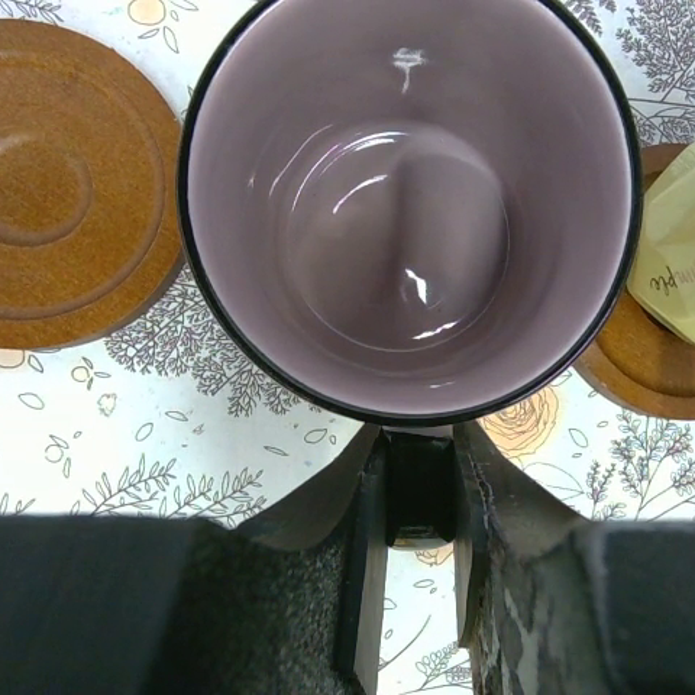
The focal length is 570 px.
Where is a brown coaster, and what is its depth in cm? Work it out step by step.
Position in the image: (67, 136)
Edge pixels: (68, 31), (68, 342)
Size in pixels = 342 - 31 = 311 px
Real size ~ 10.4 cm
Distance from the camera = focal length * real size / size in pixels = 570 * 10.4 / 311 = 19.1 cm
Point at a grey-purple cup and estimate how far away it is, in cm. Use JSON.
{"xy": [411, 180], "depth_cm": 13.5}
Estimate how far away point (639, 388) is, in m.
0.216
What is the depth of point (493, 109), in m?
0.121
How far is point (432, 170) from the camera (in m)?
0.135
